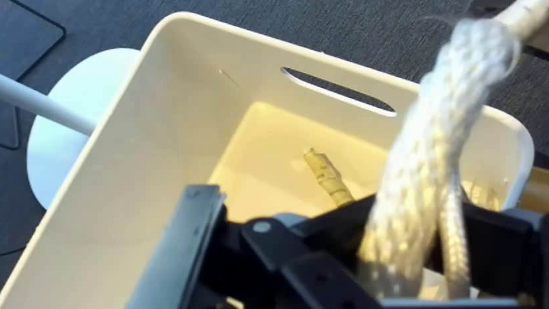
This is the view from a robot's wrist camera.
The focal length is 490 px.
**Question:** Estimate, in the real 3D scene, the distance from pixel (51, 21) to pixel (448, 143). I need it in metres. Number only.
**Answer:** 1.996

**Question:** Can you tell how far pixel (89, 199) is from the camera? I need it in metres. Number only.
**Answer:** 0.403

**Question:** Ranking pixel (448, 143) and pixel (51, 21) by distance from the camera, which comes out farther?
**Answer:** pixel (51, 21)

**Question:** what depth is pixel (313, 306) at
I need it in metres. Number only.
**Answer:** 0.086

**Question:** I'd like to know the distance between pixel (526, 202) and pixel (65, 221). I need it in metres. Number only.
**Answer:** 0.371

